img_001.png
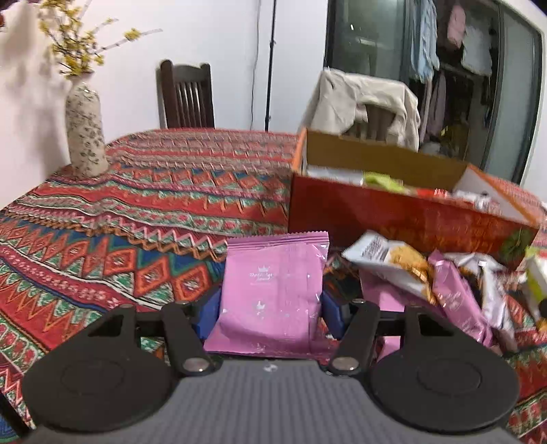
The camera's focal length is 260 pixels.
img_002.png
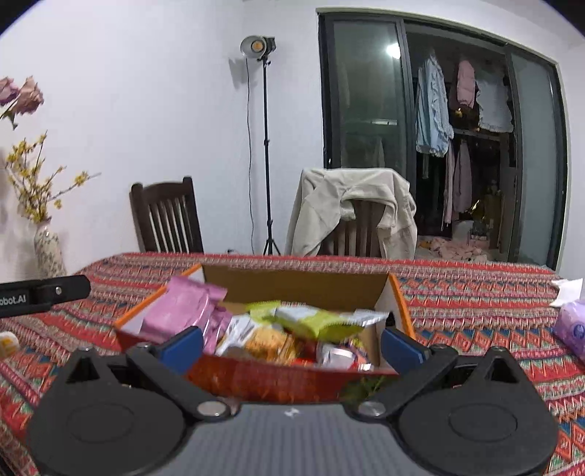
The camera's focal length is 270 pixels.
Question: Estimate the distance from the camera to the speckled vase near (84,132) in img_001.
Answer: 12.9 in

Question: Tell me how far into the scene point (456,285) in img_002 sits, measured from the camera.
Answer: 19.7 in

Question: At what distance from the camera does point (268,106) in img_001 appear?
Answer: 66.8 in

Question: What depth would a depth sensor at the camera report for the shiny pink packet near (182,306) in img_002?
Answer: 10.8 in

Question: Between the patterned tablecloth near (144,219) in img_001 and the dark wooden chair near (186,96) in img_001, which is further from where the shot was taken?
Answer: The dark wooden chair

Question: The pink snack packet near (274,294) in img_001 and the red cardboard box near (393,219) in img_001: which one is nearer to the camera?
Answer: The pink snack packet

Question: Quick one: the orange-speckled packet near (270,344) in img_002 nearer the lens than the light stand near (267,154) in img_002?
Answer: Yes

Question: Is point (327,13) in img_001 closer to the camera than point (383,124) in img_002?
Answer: Yes

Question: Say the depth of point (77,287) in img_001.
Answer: 6.8 in

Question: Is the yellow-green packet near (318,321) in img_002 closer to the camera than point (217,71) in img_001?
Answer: Yes

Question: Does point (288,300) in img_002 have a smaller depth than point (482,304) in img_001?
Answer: No

